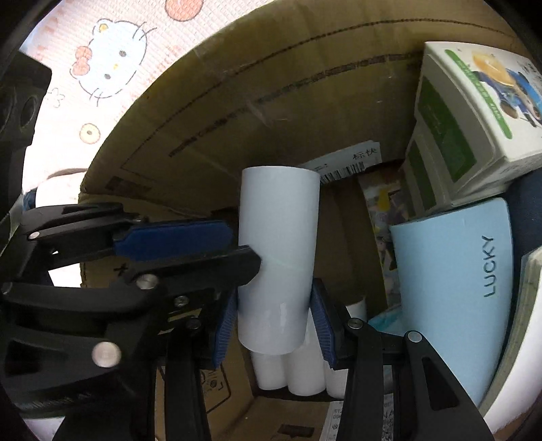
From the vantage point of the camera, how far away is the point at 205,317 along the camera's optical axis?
80mm

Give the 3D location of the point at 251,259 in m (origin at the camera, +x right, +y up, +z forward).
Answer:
(-0.008, -0.014, 0.089)

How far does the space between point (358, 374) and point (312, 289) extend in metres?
0.062

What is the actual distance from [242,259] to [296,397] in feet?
0.645

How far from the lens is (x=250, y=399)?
17.9 cm

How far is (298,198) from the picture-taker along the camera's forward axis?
0.303ft

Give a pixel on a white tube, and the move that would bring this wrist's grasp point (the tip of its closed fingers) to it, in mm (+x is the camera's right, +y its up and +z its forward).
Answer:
(279, 258), offset (4, 23, -35)

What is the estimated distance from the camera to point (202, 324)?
0.075m

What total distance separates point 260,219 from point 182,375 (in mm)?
71

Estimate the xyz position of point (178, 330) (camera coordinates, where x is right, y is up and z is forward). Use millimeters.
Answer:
(-36, -40, 69)

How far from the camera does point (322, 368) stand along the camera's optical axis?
167 millimetres

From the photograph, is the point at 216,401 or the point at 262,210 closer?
the point at 262,210

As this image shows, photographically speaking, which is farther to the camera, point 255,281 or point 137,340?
point 255,281

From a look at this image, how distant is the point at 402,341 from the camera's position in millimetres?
62

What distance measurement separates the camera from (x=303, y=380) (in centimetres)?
16.9

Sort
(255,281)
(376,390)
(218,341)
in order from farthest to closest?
1. (255,281)
2. (218,341)
3. (376,390)

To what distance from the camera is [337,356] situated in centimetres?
6.2

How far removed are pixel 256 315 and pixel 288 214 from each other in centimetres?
5.4

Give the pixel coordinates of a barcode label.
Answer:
[342, 166]

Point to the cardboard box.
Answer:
(210,112)
